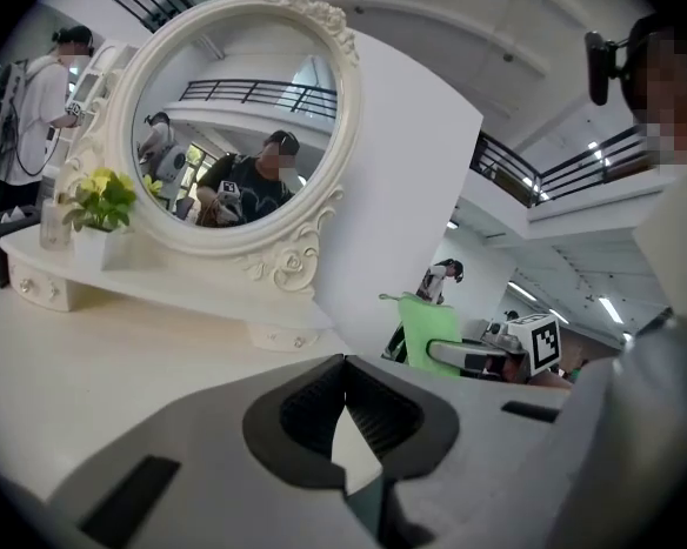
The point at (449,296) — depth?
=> Roughly 321 cm.
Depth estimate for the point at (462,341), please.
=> It's roughly 24 cm from the lens.
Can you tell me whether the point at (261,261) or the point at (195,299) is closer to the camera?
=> I'd say the point at (195,299).
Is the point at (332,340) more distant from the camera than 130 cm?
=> No
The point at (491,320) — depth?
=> The camera is 323 cm from the point at (491,320).
